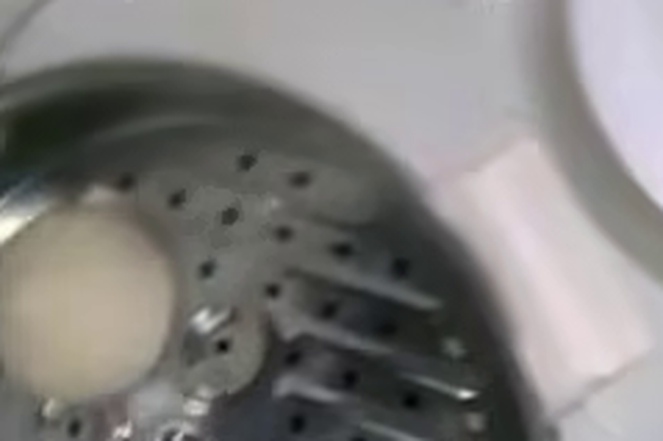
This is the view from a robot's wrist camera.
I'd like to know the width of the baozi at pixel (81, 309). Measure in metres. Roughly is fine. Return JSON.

{"result_m": 0.08}

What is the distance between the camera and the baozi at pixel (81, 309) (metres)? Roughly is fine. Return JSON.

{"result_m": 0.35}

